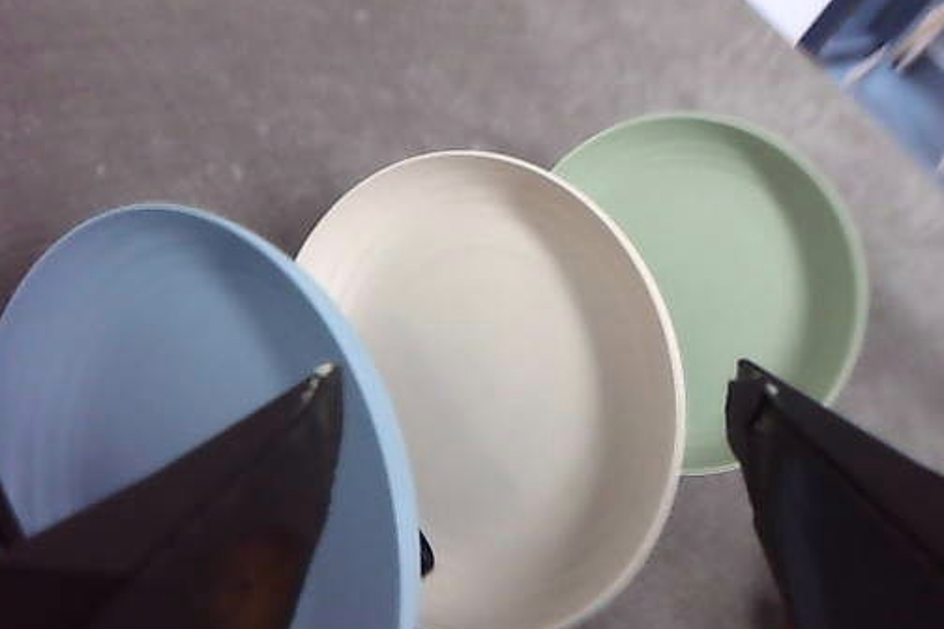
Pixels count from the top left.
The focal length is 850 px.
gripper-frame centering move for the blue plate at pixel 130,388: 14.8 cm to the left, then 9.4 cm down
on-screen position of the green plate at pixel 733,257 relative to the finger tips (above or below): above
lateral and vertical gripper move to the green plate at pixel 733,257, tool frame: 11.6 cm to the right, then 12.6 cm down
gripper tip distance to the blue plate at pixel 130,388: 23.3 cm
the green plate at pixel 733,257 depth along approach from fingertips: 35.1 cm
